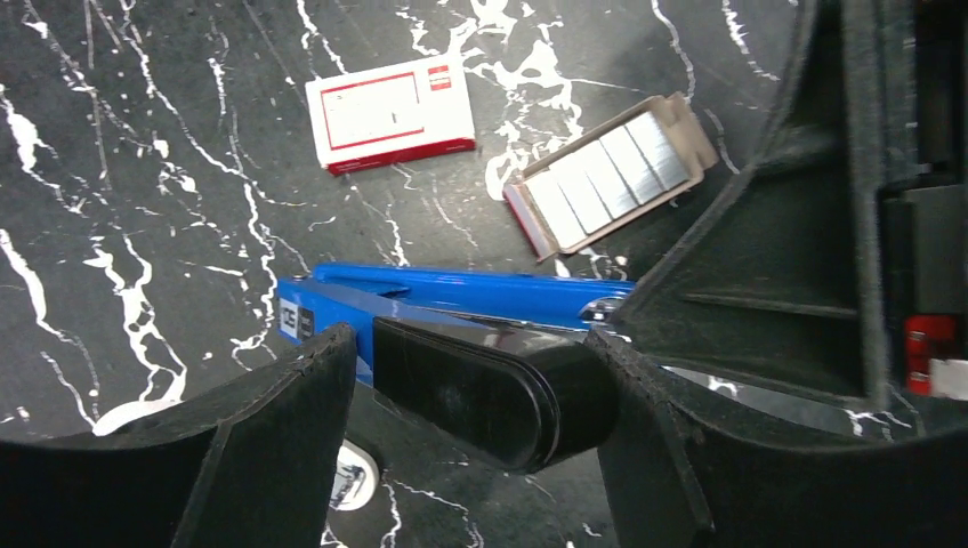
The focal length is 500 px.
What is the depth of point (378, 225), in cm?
22.9
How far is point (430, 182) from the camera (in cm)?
22.8
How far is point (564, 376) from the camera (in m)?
0.101
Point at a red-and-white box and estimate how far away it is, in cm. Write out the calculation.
Location: (392, 111)
Edges: (312, 129), (468, 99)
Apparent span = sqrt((468 - 312)^2 + (129 - 99)^2) = 159 px
Actual span: about 6.9 cm
Distance from the camera = focal length * actual span / apparent span = 500 * 6.9 / 159 = 21.7 cm
